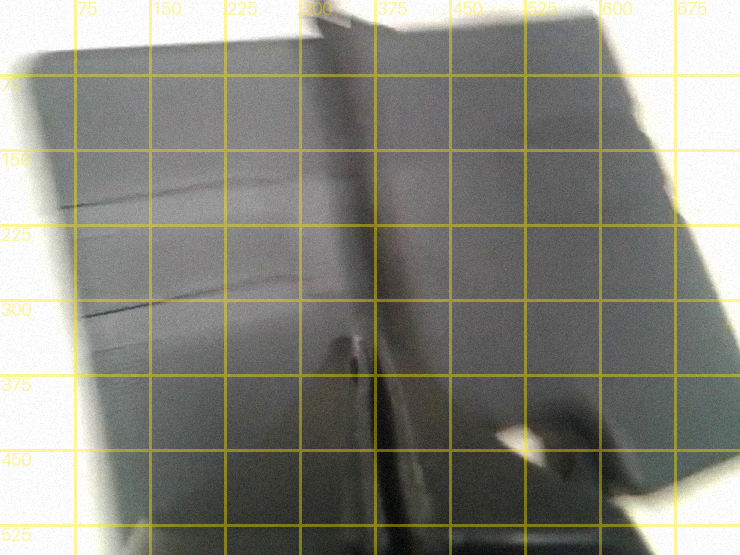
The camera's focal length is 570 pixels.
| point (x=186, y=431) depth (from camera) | 192 mm |
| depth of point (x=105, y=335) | 195 mm |
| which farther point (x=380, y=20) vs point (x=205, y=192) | point (x=380, y=20) |
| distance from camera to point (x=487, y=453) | 72 mm |
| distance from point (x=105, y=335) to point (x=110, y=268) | 23 mm |
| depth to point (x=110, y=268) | 201 mm |
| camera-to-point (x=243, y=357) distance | 203 mm |
